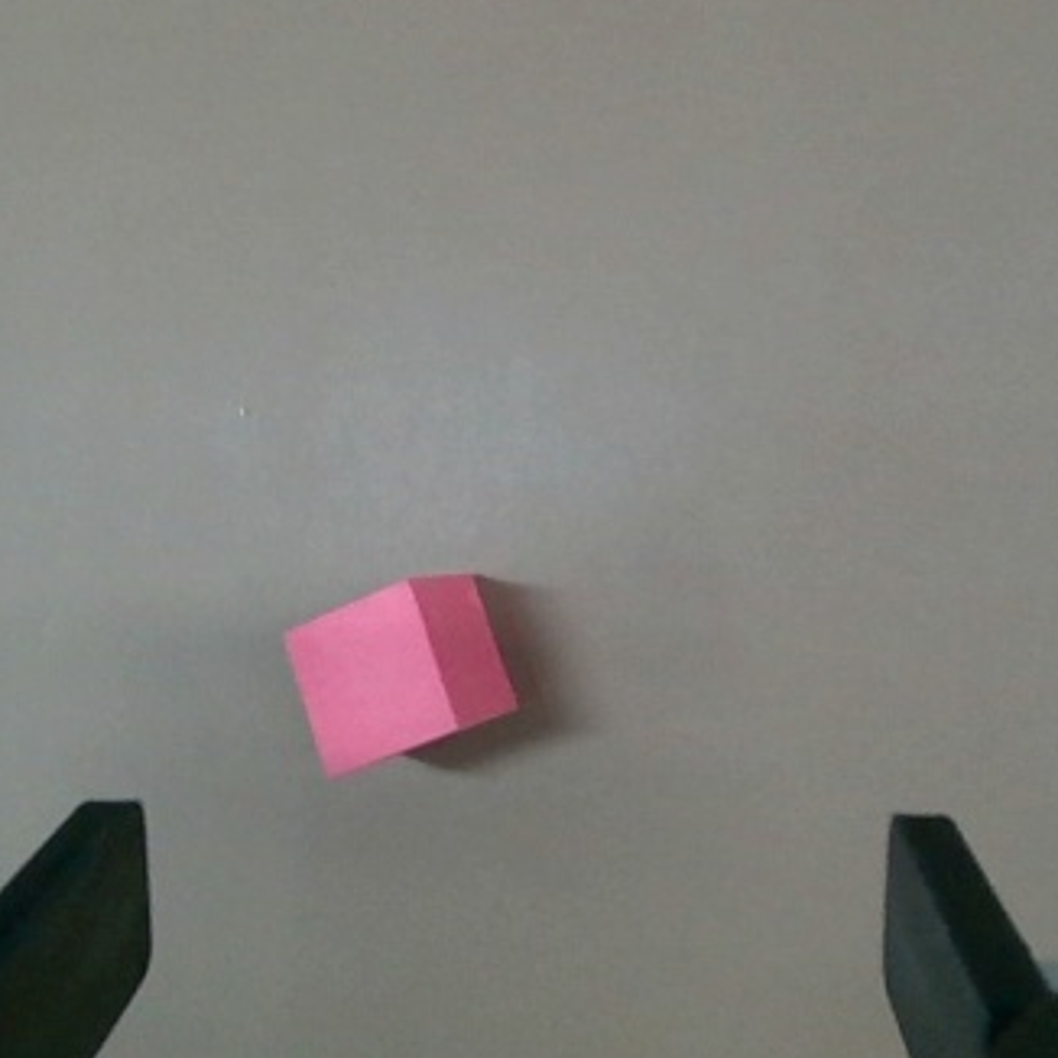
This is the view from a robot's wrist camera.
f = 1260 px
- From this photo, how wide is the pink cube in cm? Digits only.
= 7.6
